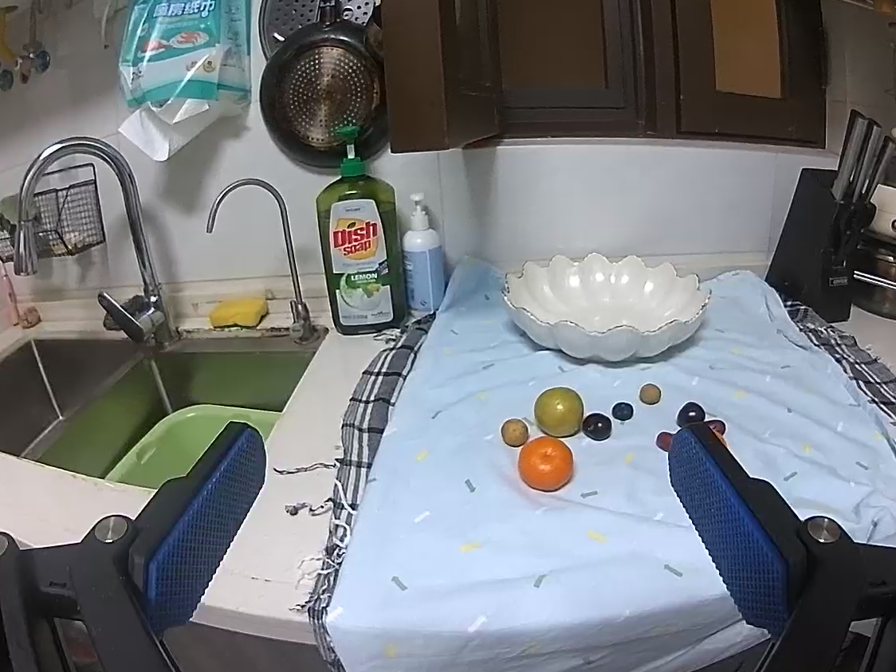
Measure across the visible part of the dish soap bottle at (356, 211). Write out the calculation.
Physical span ~ 29.2 cm
Edge pixels: (348, 127), (369, 332)
Apparent span = sqrt((369 - 348)**2 + (332 - 127)**2) = 206 px
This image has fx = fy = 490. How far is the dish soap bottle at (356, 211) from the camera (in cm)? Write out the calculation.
Depth = focal length * physical span / apparent span = 490 * 29.2 / 206 = 69.5 cm
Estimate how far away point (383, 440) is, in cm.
45.1
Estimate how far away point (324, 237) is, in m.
0.65
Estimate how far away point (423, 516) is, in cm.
35.7
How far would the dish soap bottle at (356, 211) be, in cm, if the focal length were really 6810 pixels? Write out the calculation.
Depth = focal length * physical span / apparent span = 6810 * 29.2 / 206 = 965.3 cm
